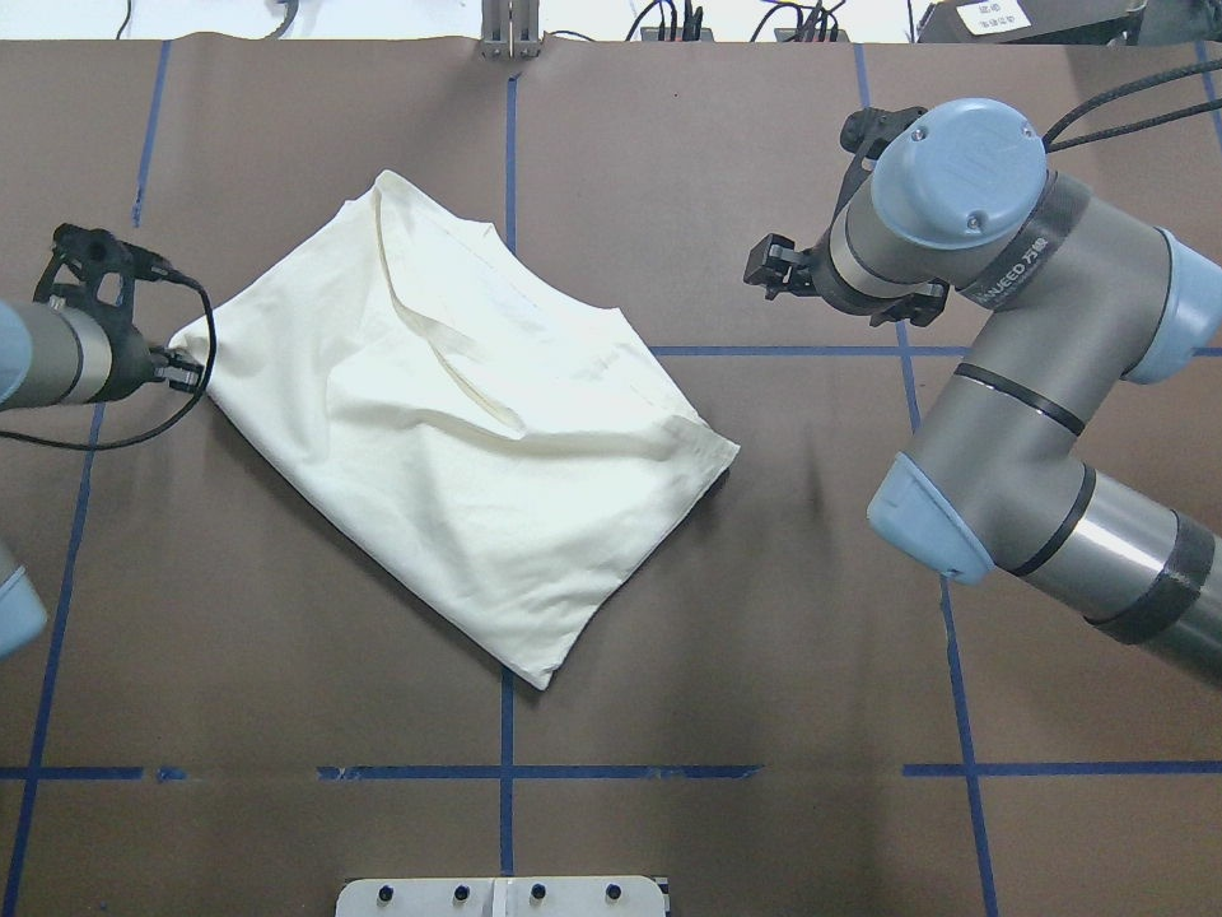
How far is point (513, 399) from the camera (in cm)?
85.8
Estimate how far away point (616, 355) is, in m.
0.89
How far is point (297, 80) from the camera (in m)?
1.02
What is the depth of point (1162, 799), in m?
0.76
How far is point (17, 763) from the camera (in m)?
0.76
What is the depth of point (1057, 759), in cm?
76.6
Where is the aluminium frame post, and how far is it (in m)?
(509, 28), 0.990 m
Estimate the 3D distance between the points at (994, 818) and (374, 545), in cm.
58.1
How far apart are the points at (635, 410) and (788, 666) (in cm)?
27.1
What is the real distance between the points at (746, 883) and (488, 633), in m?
0.29
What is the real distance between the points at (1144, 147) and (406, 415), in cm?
87.0
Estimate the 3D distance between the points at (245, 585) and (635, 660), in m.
0.36
